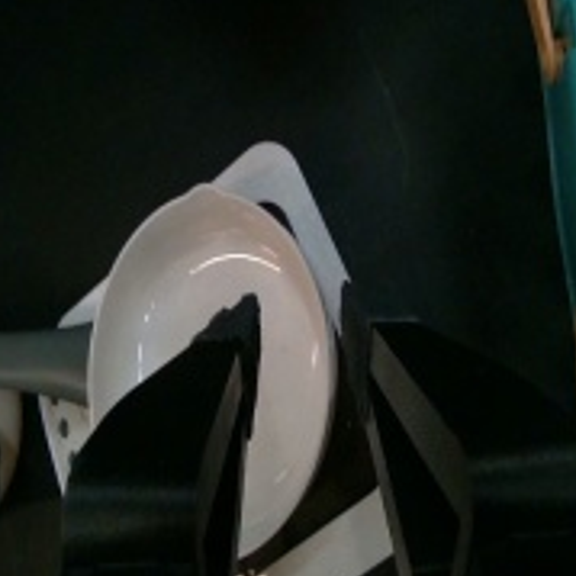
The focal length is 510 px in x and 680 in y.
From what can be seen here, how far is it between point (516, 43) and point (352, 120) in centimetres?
8.8

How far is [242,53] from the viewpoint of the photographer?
0.957 feet

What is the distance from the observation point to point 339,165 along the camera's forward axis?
10.64 inches

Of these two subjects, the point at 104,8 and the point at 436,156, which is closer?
the point at 436,156

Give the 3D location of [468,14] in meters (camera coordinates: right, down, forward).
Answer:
(0.095, -0.108, 0.262)

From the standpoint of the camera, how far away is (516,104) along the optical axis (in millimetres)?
252

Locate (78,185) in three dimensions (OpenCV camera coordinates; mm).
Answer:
(-132, -49, 314)

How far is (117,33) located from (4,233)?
12.3 cm

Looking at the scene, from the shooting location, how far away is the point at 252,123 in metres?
0.285

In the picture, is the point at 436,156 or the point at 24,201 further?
the point at 24,201

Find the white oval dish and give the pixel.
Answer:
[194,326]

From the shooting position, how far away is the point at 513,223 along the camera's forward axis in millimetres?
247

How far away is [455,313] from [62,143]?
0.250 metres

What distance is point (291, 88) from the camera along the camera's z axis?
0.281 metres

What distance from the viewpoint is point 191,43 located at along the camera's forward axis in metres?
0.302

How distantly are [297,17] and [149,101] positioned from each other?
98mm

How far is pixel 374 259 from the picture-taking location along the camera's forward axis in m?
0.261

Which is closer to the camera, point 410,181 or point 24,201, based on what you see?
point 410,181
